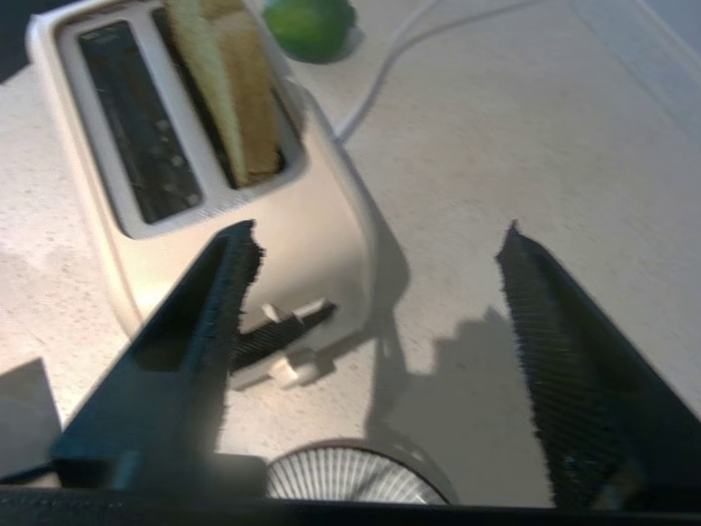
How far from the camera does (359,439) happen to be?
34.1 centimetres

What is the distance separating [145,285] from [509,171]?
13.57 inches

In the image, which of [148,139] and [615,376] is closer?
[615,376]

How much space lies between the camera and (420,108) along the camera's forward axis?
0.46 meters

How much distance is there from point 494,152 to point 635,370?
15.33 inches

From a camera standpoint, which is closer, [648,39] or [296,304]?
[296,304]

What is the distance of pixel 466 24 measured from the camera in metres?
0.50

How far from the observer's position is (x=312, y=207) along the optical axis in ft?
0.70

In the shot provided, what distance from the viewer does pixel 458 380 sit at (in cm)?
36.1

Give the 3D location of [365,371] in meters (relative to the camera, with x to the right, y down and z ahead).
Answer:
(0.011, 0.083, 0.358)

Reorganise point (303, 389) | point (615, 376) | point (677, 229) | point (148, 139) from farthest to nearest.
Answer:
point (677, 229), point (303, 389), point (148, 139), point (615, 376)

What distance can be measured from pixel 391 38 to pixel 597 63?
21.3cm

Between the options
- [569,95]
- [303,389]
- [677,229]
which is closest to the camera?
[303,389]

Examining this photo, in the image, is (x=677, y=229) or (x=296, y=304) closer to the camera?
(x=296, y=304)

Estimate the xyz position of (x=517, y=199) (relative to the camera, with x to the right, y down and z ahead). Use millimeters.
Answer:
(149, -56, 422)

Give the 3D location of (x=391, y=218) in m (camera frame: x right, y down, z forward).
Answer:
(0.035, -0.039, 0.408)

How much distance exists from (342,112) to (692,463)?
0.42m

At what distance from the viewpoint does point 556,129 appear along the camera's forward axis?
1.487 ft

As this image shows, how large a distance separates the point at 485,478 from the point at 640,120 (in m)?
0.37

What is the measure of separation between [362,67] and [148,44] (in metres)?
0.26

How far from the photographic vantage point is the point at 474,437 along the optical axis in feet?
1.14

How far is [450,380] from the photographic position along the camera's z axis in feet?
1.18

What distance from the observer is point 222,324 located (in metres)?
0.09
